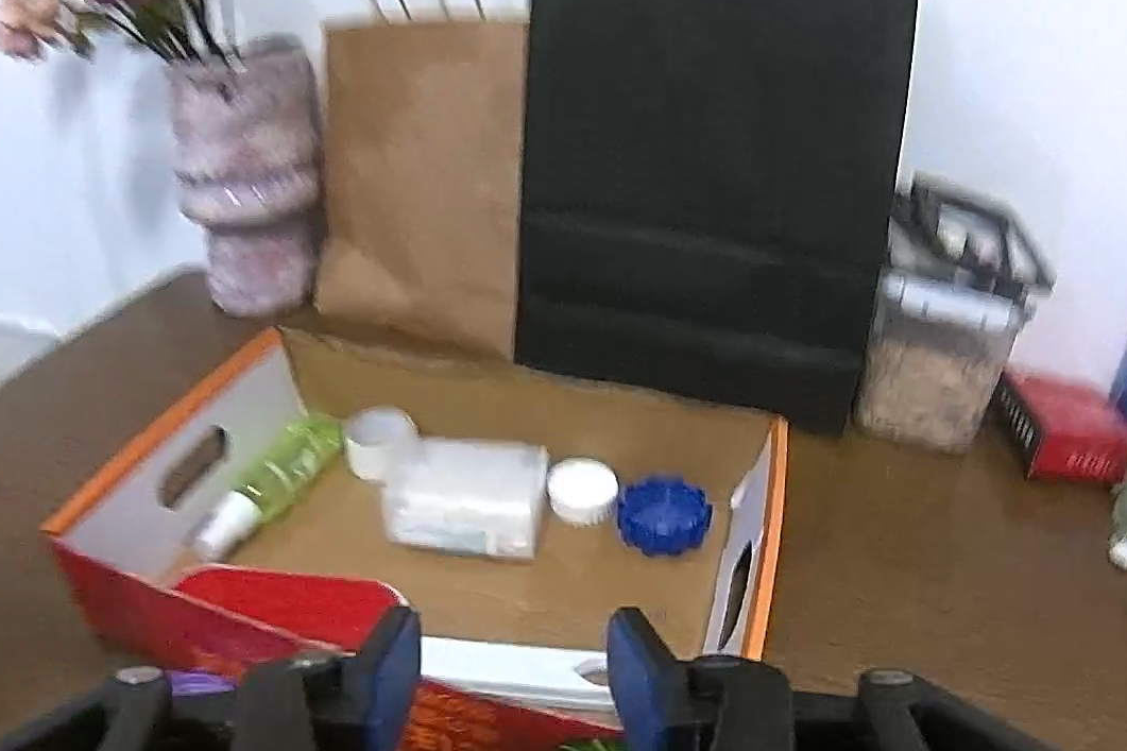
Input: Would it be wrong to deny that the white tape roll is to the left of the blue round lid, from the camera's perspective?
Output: yes
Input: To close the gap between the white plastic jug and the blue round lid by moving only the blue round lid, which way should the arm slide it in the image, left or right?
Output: left
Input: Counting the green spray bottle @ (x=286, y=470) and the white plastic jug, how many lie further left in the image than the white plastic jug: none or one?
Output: one
